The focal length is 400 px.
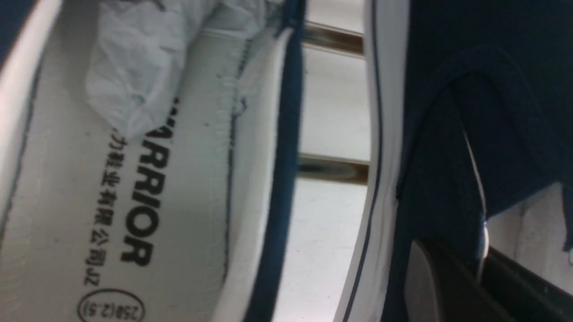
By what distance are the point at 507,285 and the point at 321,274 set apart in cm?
14.9

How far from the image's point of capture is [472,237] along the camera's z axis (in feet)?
0.339

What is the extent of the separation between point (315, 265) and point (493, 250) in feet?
0.449

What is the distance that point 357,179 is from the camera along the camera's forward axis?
24.5 centimetres

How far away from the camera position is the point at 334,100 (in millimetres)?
252

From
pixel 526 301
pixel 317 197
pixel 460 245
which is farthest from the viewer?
pixel 317 197

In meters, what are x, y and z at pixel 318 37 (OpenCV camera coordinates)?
(0.019, -0.081, 0.257)

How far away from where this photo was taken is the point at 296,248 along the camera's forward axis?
228 mm

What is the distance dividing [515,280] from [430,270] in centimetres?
1.7

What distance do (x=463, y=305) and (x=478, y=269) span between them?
21mm

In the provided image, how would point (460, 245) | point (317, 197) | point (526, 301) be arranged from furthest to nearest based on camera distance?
point (317, 197) > point (460, 245) > point (526, 301)

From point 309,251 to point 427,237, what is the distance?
0.120m

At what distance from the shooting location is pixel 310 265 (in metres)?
0.229

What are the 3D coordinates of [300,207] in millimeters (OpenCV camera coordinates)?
(7, 24, 233)

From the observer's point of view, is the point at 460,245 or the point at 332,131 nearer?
the point at 460,245

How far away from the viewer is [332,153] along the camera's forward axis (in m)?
0.245

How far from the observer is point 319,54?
25.5cm

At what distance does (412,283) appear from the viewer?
11.5cm

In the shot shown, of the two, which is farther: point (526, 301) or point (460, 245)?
point (460, 245)

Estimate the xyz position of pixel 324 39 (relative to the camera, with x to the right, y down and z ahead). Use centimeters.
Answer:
(2.3, -8.1, 25.8)

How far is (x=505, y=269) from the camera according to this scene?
9.2 centimetres
